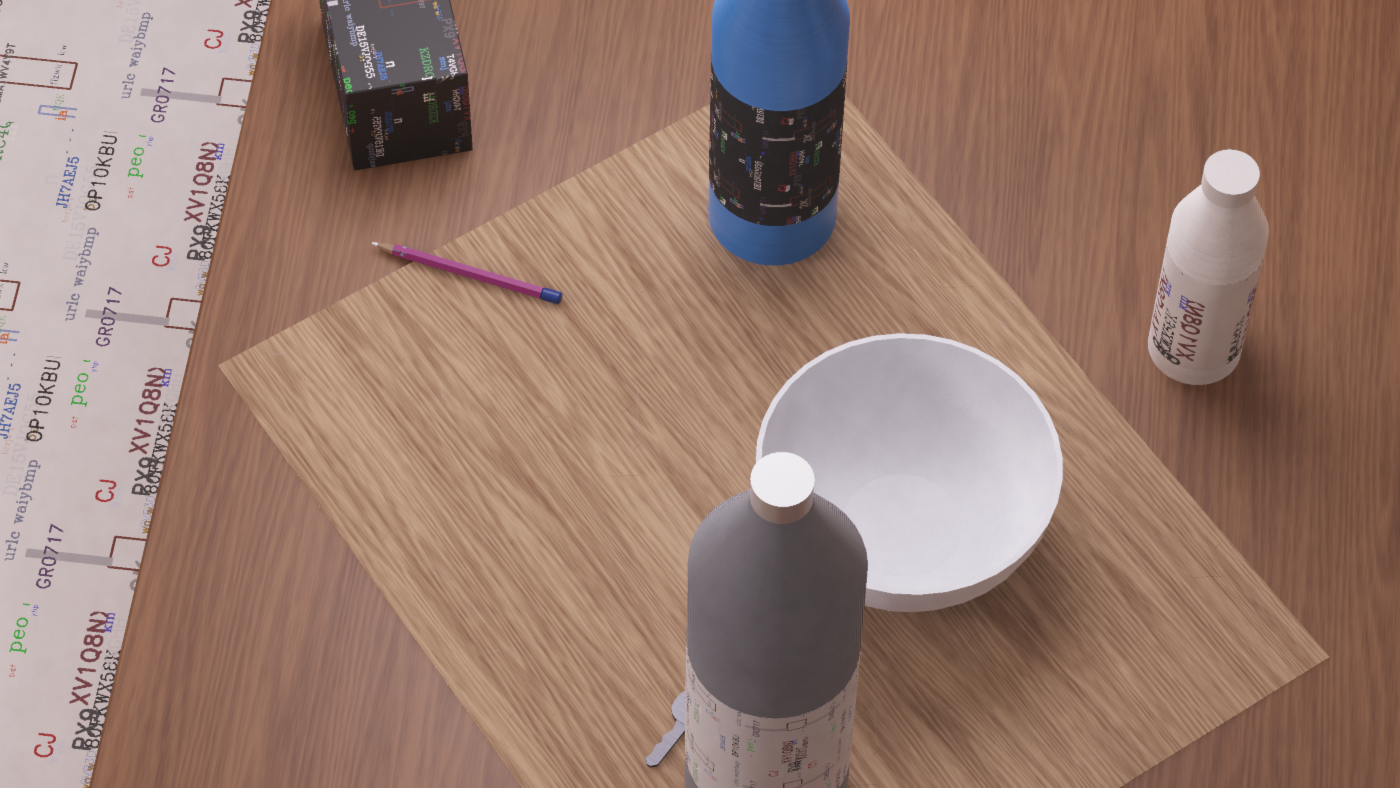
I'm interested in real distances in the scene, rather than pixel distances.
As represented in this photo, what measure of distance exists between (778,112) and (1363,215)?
384 millimetres

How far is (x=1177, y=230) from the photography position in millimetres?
2117

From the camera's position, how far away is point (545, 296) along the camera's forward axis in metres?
2.23

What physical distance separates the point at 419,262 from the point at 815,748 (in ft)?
1.47

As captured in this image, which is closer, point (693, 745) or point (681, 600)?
point (693, 745)

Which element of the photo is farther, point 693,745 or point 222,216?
point 222,216

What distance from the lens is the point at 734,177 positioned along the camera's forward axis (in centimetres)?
219.1

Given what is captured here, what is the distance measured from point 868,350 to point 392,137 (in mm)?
328

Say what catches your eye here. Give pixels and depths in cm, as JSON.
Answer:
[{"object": "pencil", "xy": [472, 272], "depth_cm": 223.7}, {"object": "bowl", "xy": [923, 462], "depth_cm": 217.1}]

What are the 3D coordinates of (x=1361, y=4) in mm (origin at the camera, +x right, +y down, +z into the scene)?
(407, -239, 2362)

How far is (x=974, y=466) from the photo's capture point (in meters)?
2.16

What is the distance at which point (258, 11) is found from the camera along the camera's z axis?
3116 millimetres

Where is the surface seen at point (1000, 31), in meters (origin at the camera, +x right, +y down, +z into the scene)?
(0.184, -0.221, 2.348)

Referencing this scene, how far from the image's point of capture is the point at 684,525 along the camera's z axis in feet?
7.07

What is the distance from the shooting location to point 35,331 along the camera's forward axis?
9.662 feet

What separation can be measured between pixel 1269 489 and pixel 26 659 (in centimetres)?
102.9

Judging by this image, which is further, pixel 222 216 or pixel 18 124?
pixel 18 124

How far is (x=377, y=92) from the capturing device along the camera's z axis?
87.67 inches
